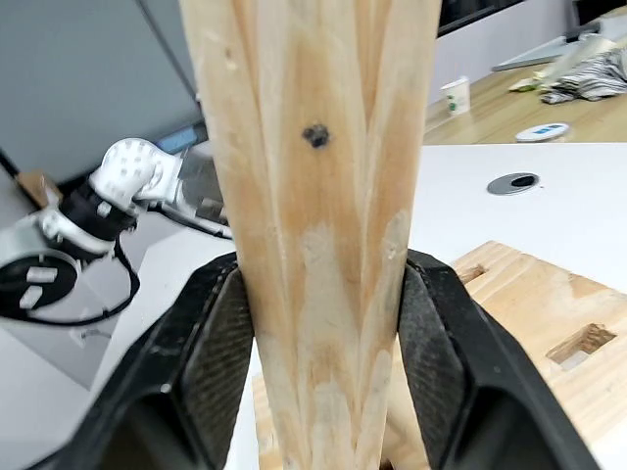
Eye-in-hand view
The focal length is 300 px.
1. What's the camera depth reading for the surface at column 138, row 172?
297 mm
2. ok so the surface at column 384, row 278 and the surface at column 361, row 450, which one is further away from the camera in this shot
the surface at column 361, row 450
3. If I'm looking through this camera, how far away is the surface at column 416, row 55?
58 mm
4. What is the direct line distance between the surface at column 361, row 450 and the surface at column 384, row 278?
70 mm
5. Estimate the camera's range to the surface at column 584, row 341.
167 mm
